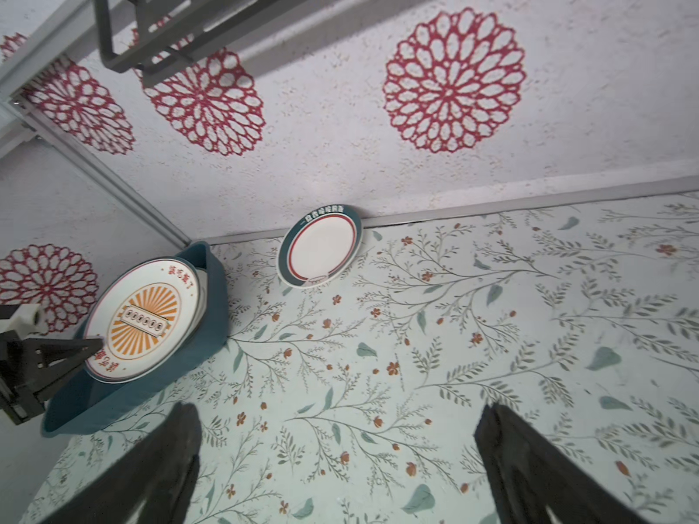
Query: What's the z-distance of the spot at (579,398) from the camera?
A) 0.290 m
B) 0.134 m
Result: A
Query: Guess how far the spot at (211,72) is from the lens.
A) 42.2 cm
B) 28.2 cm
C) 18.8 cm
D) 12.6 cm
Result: A
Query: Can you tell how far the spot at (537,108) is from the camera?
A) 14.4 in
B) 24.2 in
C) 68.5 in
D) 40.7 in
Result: A
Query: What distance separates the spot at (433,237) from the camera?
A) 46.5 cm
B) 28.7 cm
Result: A
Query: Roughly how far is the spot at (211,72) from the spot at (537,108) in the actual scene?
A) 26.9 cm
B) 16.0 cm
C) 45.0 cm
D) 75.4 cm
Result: C
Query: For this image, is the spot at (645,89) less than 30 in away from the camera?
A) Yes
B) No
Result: A
